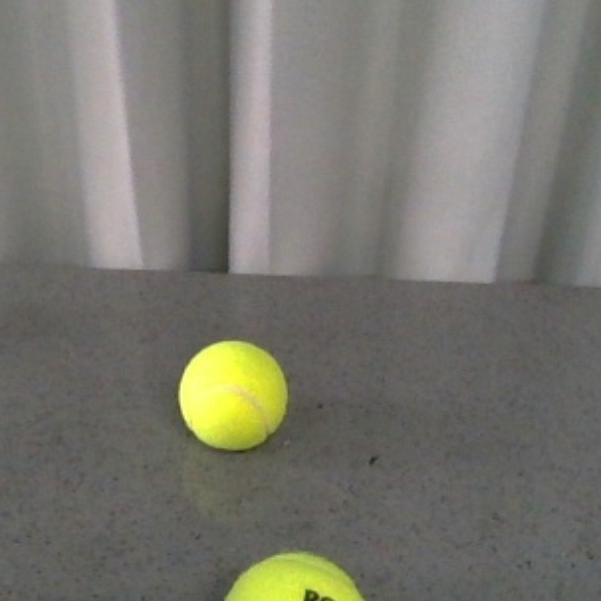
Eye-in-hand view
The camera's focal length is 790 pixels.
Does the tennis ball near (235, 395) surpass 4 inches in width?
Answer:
No
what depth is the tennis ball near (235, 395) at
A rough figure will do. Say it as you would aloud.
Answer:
Eighteen inches
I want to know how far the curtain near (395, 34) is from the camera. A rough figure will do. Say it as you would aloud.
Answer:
Twenty-four inches
